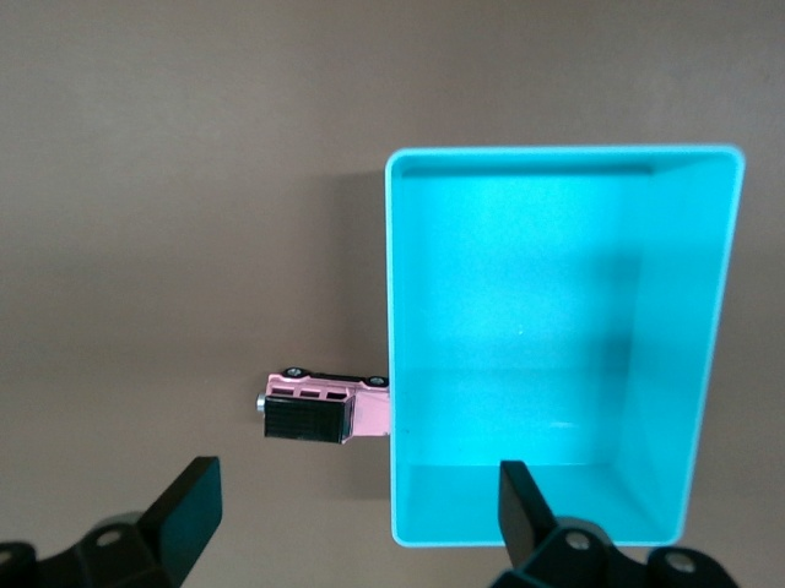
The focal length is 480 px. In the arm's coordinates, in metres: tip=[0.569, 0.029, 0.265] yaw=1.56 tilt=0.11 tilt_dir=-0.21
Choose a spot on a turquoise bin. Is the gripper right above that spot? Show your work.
Turquoise bin: at (557, 272)
Going straight down, the gripper lands at: (386, 298)
Offset right in the image ≈ 0.149 m
Offset up in the image ≈ 0.022 m
Image right, in the arm's axes = (cos(yaw), sin(yaw)) = (cos(1.56), sin(1.56)) = (0.011, 1.000)
Image up, in the arm's axes = (-sin(yaw), cos(yaw)) = (-1.000, 0.011)
Move = offset right × image right + offset up × image up = 0.149 × (0.011, 1.000) + 0.022 × (-1.000, 0.011) = (-0.020, 0.149) m
New position = tip + move = (0.569, 0.029) + (-0.020, 0.149) = (0.549, 0.178) m
Length of the move = √((-0.020)² + 0.149²) = 0.150 m
Lined up (within 0.02 m)? 0.150 ≥ 0.02, so no
